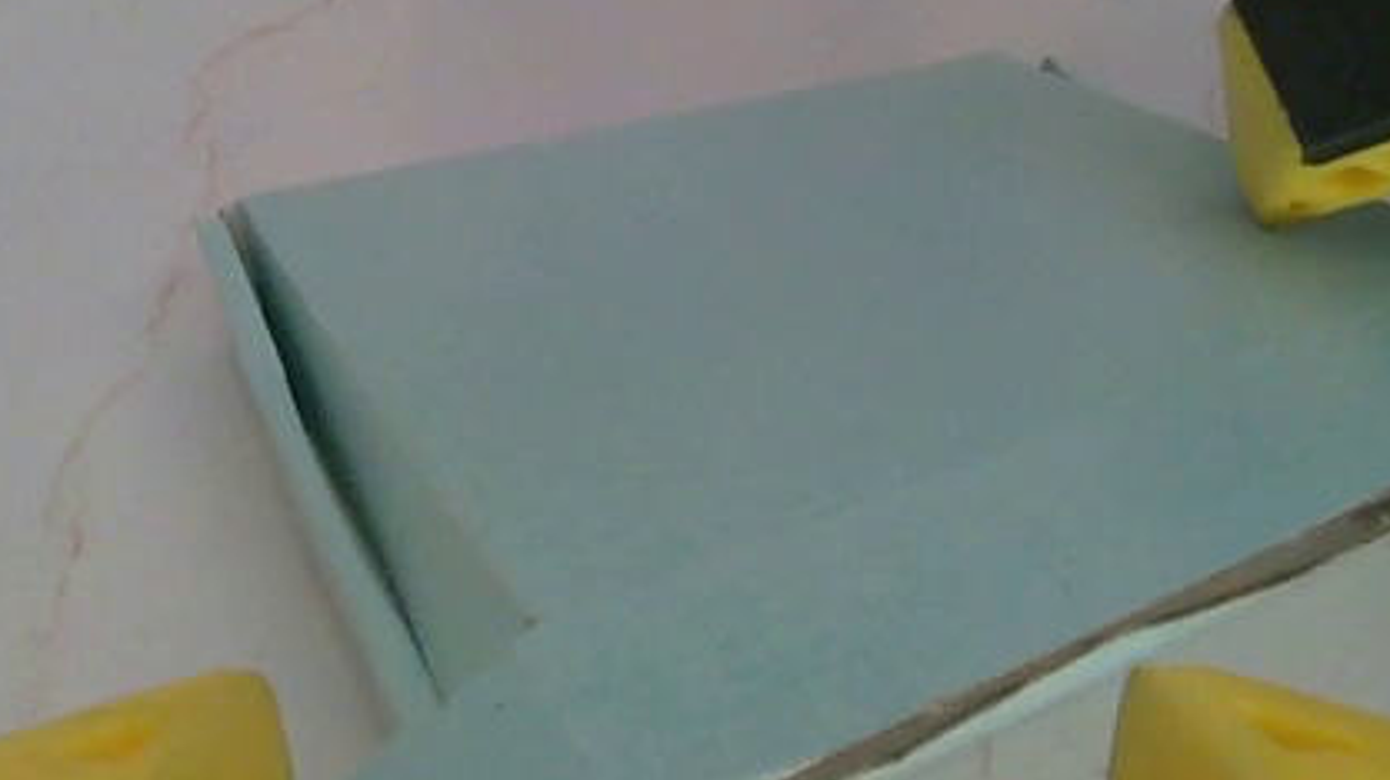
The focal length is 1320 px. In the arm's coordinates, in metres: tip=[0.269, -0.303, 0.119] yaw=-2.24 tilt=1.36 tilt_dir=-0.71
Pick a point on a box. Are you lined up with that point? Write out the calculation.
Box: at (878, 351)
Going straight down, the gripper lands: below the image
Error right in the image: about 0.037 m
Error up in the image: about 0.101 m
Image right, in the arm's axes = (cos(yaw), sin(yaw)) = (cos(-2.24), sin(-2.24)) = (-0.620, -0.784)
Image up, in the arm's axes = (-sin(yaw), cos(yaw)) = (0.784, -0.620)
Move = error right * image right + error up * image up = 0.037 * (-0.620, -0.784) + 0.101 * (0.784, -0.620) = (0.056, -0.092) m
Target = tip + move = (0.269, -0.303) + (0.056, -0.092) = (0.325, -0.395) m
Distance to move = sqrt(0.056^2 + (-0.092)^2) = 0.108 m
Lined up (within 0.02 m)? 0.108 >= 0.02, so no
